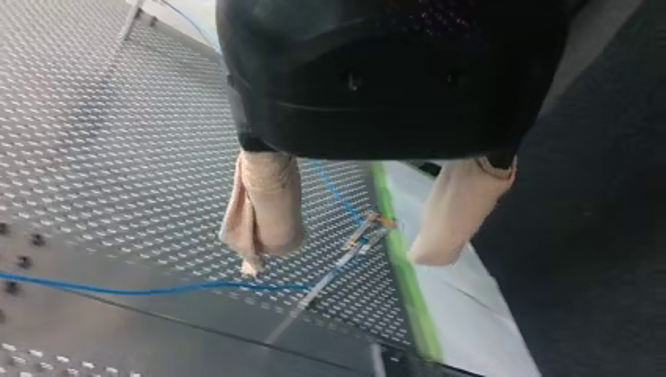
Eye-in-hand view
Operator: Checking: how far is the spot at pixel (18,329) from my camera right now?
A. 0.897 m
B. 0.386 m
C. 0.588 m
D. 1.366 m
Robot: B
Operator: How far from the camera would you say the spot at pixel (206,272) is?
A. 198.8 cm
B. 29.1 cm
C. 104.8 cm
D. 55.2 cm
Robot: D
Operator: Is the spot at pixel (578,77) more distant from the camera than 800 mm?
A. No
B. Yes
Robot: B
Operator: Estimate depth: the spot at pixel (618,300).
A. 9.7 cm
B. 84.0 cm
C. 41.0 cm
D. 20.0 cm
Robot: B
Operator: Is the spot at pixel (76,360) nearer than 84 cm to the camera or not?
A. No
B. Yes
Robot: B
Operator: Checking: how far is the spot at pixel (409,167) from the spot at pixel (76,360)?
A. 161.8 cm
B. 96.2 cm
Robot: B
